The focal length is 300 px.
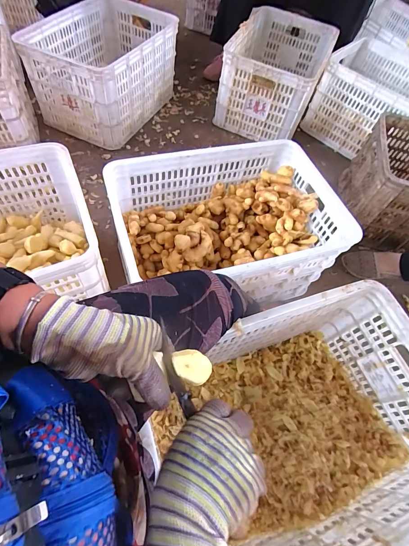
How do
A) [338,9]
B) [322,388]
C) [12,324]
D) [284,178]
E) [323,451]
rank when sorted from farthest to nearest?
1. [338,9]
2. [284,178]
3. [322,388]
4. [323,451]
5. [12,324]

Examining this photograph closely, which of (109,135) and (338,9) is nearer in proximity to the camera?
(109,135)

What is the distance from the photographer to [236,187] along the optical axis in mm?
858

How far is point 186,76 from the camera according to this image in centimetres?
140.5

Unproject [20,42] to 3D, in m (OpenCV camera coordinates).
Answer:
(-0.554, -0.695, 0.859)

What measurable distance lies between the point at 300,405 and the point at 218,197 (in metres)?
0.567

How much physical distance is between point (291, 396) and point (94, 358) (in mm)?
573

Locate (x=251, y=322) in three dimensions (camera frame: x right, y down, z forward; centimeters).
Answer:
(8.3, 8.8, 53.0)

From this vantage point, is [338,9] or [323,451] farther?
[338,9]

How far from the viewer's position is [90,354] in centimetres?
24.5

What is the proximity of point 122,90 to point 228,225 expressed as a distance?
0.610m

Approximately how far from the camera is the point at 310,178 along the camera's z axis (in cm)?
78.6

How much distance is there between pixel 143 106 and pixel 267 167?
0.609m

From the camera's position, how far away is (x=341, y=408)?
0.689 metres

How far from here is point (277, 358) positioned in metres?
0.761

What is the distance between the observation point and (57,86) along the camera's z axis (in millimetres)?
980

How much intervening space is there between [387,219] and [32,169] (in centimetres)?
101.8

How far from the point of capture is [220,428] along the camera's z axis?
272mm

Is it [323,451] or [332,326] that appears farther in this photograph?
[332,326]

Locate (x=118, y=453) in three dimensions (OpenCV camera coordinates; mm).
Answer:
(-82, 171, 281)

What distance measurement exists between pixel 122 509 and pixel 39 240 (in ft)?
2.186

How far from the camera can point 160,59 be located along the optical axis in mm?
1099

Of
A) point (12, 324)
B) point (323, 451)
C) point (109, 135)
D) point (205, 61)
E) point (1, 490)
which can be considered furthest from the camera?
point (205, 61)
